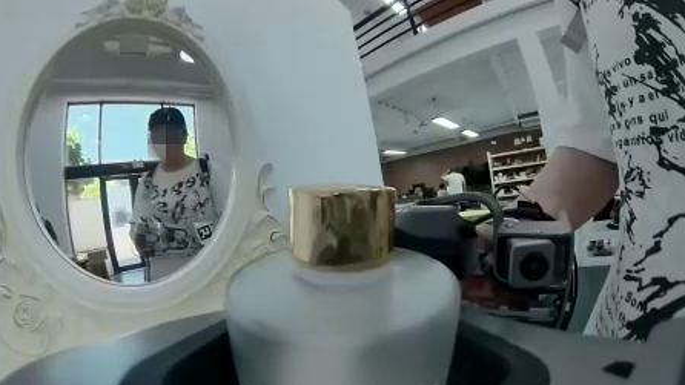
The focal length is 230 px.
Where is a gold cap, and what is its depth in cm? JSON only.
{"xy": [341, 226], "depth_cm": 8.5}
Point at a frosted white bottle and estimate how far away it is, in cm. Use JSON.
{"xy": [341, 371], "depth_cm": 6.5}
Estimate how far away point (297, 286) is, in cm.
8.6
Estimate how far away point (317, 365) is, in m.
0.066
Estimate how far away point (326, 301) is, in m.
0.078
